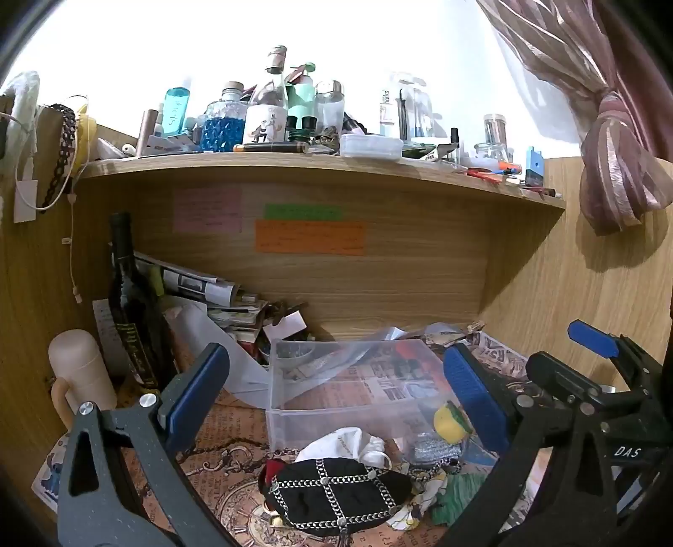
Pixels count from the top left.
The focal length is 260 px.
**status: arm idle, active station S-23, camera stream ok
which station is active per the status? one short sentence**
The active station is S-23.

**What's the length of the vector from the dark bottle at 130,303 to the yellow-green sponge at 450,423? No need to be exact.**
roughly 39 cm

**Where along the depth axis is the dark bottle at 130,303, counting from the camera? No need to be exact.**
roughly 23 cm

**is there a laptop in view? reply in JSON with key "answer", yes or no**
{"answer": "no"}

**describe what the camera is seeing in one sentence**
A cluttered wooden desk with a shelf of bottles above, a clear plastic bin and a pile of small items including a black pouch with silver chains below, and black and blue gripper parts at the sides.

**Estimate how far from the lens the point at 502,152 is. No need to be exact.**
roughly 37 cm

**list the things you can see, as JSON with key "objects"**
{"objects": ["wooden shelf", "bottles", "dark bottle", "clear plastic bin", "black item with silver chains", "white cloth", "yellow and green item", "green cloth", "papers", "sticky notes", "curtain", "gripper parts"]}

